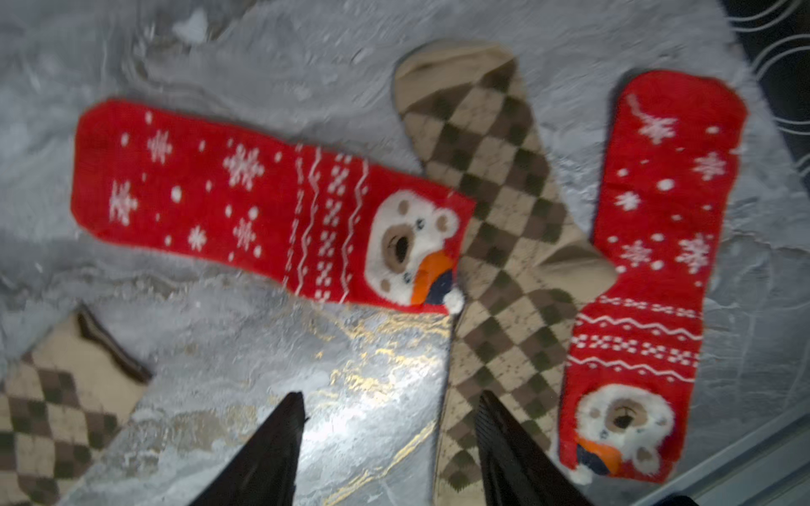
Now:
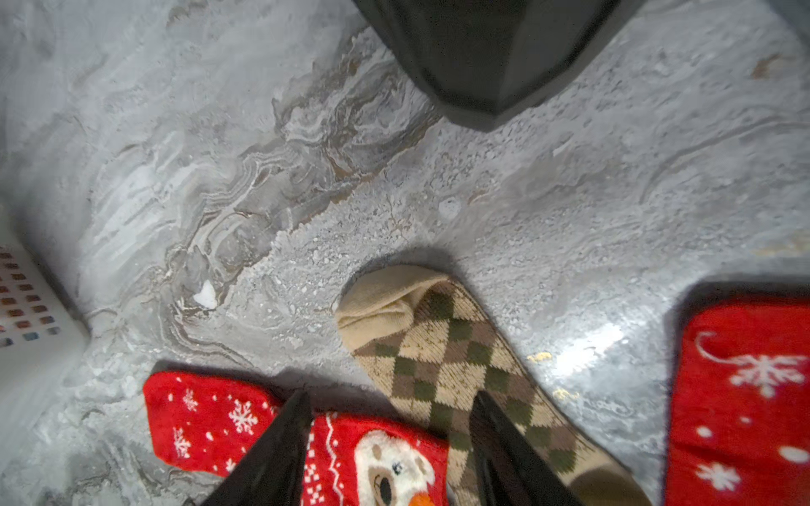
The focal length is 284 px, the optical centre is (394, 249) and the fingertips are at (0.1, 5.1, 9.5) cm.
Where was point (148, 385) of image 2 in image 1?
[88, 123]
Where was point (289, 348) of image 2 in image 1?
[292, 100]
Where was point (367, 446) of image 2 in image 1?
[394, 202]
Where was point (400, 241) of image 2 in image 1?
[433, 6]
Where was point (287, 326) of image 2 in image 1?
[296, 75]
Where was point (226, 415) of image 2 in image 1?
[217, 163]
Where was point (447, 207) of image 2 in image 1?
out of view
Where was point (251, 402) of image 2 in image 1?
[259, 149]
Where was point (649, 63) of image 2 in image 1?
out of view
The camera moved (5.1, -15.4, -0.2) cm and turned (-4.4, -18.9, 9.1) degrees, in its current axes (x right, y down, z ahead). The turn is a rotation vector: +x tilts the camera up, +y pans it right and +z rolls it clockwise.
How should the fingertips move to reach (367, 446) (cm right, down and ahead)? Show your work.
In image 1: (394, 202)
Lens distortion: small
Without the rotation = (394, 202) rotated by (4.4, 18.9, -9.1) degrees = (482, 169)
Shift in y = 169 - 446 = -277 px
Pixels from centre = 169 - 249 = -80 px
Depth = (focal length × move down - pixels from centre × move ahead) / shift = (284 × (-15.4) - (-80) × (-0.2)) / (-277) = (-4373.6 - 16) / (-277) = -4389.6 / (-277) = 15.8 cm
Right of the camera ≈ -1.5 cm
Down from the camera ≈ 10.3 cm
Offset = (right, down, depth) - fingertips = (-1.5, 10.3, 15.8) - (0.1, 5.1, 9.5) = (-1.6, 5.2, 6.3) cm
Between the fingers? no
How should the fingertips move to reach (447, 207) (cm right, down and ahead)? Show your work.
In image 1: out of view, so can't triangulate
Depth ≈ 14.2 cm
Right of the camera = (x - centre x) × depth / focal length = (447 - 394) × 14.2 / 284 = 2.6 cm
Down from the camera = (y - centre y) × depth / focal length = (207 - 249) × 14.2 / 284 = -2.1 cm
Offset = (right, down, depth) - fingertips = (2.6, -2.1, 14.2) - (0.1, 5.1, 9.5) = (2.5, -7.2, 4.7) cm
Between the fingers? no
